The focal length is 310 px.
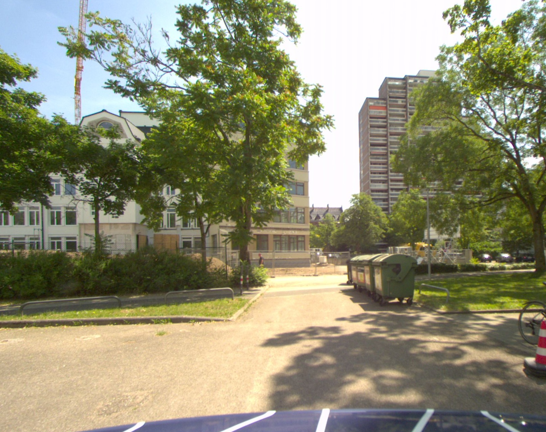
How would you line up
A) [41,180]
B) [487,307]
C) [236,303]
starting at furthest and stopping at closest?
[41,180] → [236,303] → [487,307]

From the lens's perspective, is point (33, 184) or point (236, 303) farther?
point (33, 184)

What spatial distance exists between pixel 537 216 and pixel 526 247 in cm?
4255

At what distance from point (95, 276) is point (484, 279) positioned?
17.5m

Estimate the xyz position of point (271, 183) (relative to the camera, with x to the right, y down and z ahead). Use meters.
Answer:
(0.13, -1.42, 14.43)

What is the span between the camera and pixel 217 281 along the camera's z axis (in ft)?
48.2

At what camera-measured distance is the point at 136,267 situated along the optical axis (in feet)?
43.4

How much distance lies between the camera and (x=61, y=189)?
14.5 meters

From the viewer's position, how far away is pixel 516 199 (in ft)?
55.5

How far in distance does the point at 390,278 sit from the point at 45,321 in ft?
28.4

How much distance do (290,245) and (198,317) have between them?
124 ft

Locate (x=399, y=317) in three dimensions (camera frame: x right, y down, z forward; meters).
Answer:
(3.19, 2.51, 7.02)

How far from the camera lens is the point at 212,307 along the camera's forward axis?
9.42m

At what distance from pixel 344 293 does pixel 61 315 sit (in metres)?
9.26

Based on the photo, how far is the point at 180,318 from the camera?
7.47 metres

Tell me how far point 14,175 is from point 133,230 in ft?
105

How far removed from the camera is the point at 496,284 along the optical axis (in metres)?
11.6

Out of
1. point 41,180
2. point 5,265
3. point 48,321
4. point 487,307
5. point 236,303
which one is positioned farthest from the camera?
point 41,180

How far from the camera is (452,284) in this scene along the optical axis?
40.1 ft

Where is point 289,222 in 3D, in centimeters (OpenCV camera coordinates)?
(289, 107, 4538)

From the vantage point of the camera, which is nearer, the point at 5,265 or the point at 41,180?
the point at 5,265

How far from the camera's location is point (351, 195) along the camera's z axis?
54657 millimetres

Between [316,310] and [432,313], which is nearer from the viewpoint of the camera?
[432,313]
